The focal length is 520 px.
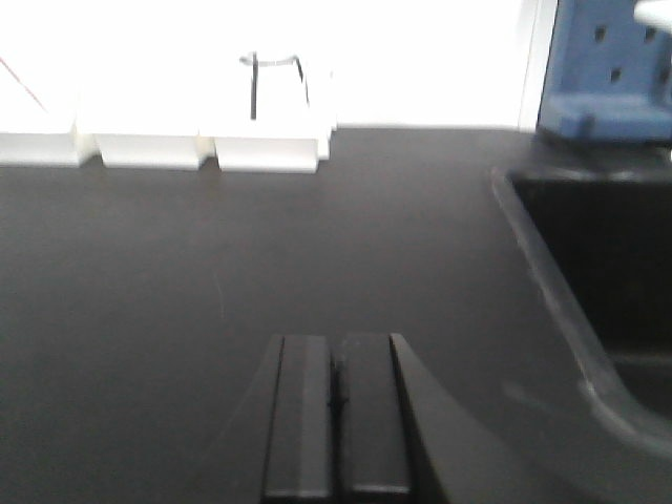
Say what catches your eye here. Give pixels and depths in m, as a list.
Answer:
- sink basin (599, 285): 0.729 m

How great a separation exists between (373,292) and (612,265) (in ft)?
1.445

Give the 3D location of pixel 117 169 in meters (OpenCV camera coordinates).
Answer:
(-0.283, -0.086, 0.681)

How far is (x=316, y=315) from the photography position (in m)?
0.413

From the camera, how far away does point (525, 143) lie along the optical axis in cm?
77.5

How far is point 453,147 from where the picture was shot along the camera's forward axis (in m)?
0.762

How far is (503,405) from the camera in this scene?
0.327m

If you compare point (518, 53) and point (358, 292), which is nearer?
point (358, 292)

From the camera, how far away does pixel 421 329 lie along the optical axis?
39.6cm

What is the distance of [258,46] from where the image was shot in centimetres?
82.4

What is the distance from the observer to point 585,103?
2.526 feet

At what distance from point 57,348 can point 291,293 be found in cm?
17.7

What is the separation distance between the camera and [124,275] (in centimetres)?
46.5

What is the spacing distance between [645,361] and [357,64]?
0.621m

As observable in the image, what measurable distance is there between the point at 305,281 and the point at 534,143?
48.8cm

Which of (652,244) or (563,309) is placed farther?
(652,244)

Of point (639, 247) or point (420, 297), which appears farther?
point (639, 247)

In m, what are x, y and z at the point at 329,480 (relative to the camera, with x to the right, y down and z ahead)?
(-0.001, 0.035, 0.075)
